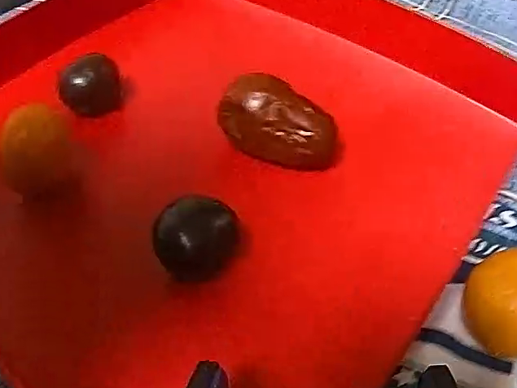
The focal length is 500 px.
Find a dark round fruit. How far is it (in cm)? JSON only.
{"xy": [197, 232], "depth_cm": 14.6}
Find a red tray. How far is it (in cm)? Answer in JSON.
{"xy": [351, 251], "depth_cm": 17.2}
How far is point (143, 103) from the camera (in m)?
0.208
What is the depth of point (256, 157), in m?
0.190
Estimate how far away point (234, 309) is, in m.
0.153
